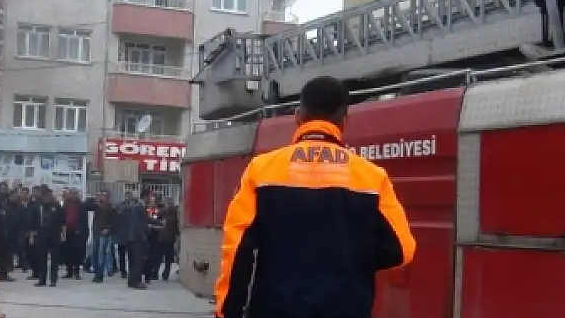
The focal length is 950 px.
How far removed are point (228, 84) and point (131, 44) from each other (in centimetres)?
2483

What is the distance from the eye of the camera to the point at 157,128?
118 ft

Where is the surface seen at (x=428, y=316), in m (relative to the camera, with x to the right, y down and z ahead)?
(1.04, 1.13, 6.88)

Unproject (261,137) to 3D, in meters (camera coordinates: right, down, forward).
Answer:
(-0.21, -0.21, 9.23)

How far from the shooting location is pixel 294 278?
335 centimetres

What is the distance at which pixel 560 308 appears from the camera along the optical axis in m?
5.77

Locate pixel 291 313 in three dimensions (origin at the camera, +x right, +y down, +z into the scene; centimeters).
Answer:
(3, 53, 329)

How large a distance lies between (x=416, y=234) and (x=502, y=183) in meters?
0.93

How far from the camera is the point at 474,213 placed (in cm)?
654

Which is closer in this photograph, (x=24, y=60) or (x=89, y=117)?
(x=24, y=60)

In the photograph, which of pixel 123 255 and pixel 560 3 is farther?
pixel 123 255

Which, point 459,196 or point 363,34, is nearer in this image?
point 459,196

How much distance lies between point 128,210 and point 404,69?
9.01m

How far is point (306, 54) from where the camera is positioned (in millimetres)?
10309

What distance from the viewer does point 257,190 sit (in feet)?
11.3

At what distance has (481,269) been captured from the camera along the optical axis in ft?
21.1

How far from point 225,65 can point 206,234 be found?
8.31 feet

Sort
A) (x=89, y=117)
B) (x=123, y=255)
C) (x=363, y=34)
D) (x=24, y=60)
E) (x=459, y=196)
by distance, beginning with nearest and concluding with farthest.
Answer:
(x=459, y=196) < (x=363, y=34) < (x=24, y=60) < (x=123, y=255) < (x=89, y=117)

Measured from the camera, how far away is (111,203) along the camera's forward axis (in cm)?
1763

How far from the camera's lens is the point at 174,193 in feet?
110

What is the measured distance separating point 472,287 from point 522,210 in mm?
679

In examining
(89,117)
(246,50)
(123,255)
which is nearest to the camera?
(246,50)

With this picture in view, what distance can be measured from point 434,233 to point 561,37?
1618 millimetres
